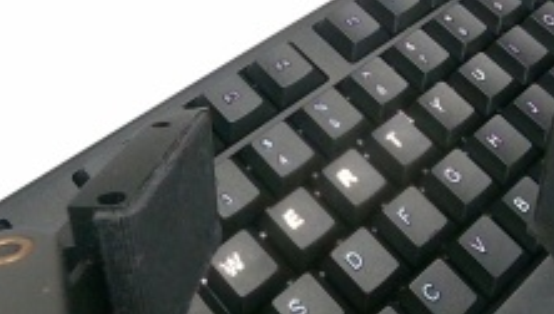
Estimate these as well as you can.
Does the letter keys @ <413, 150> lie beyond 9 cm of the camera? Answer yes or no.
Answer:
Yes.
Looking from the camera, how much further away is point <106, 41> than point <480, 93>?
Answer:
3.5 cm.
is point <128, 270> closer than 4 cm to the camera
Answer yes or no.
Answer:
No.
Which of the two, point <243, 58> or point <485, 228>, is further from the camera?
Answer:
Point <243, 58>.
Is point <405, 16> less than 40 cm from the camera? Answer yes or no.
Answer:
Yes.
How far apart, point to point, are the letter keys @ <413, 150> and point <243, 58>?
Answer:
5.9 cm.
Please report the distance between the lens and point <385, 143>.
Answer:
15.1 cm.
